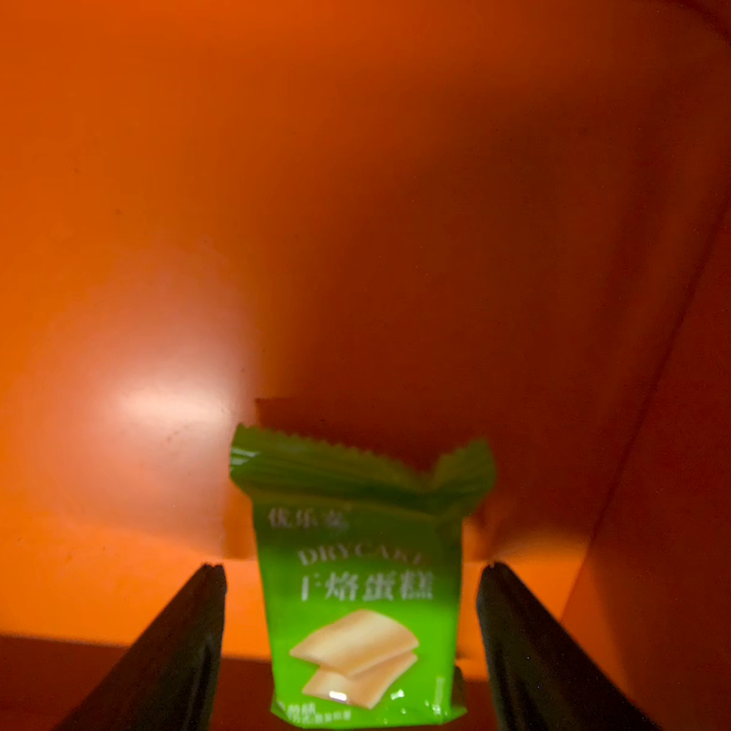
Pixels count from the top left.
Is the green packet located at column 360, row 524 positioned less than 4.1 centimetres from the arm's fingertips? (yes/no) Yes
